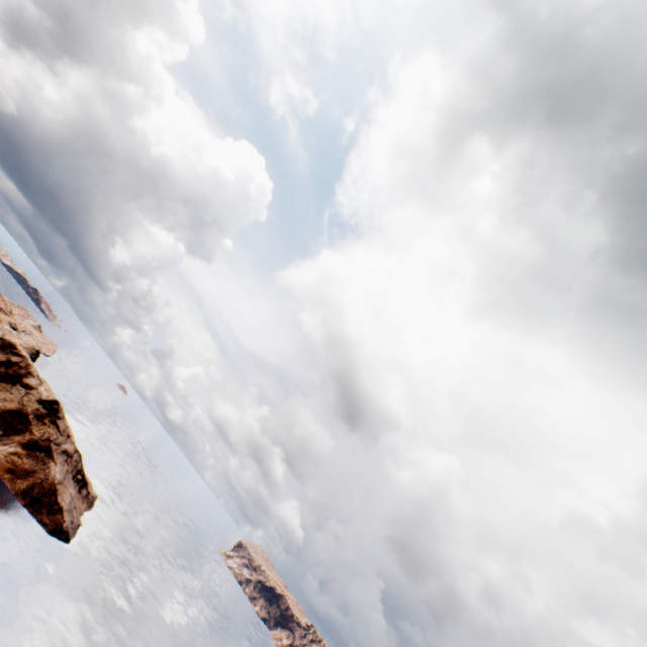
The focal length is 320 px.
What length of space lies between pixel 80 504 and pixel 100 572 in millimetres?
13898

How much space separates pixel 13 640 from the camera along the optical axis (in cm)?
3139

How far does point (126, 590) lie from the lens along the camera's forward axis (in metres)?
56.8

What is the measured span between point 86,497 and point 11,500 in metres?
21.4

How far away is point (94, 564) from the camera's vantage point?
5316 centimetres

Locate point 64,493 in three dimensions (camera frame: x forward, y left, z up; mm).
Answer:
(51219, 41055, -26970)

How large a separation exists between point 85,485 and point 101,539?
1046cm

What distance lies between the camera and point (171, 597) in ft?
235

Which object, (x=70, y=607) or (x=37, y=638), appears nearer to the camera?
(x=37, y=638)

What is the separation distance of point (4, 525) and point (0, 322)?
34.0 meters

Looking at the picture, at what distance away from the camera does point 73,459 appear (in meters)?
57.1

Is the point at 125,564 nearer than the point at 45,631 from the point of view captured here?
No

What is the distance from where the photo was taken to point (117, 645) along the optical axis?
4466 cm

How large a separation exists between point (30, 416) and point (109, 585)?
30563mm

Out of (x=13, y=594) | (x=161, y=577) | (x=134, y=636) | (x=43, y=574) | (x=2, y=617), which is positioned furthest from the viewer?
(x=161, y=577)

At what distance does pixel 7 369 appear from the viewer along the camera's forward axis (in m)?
53.3

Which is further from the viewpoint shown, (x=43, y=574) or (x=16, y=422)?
(x=16, y=422)

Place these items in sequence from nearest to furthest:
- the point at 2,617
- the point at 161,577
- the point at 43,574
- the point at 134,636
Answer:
the point at 2,617 → the point at 43,574 → the point at 134,636 → the point at 161,577

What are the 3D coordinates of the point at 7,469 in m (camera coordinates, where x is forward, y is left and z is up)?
(47.50, 46.39, -21.45)

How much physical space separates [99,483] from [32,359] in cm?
3811

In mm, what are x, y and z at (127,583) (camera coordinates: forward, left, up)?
(58719, 35506, -47250)

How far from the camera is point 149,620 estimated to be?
56.7 metres

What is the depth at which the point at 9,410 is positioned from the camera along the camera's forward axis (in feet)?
166
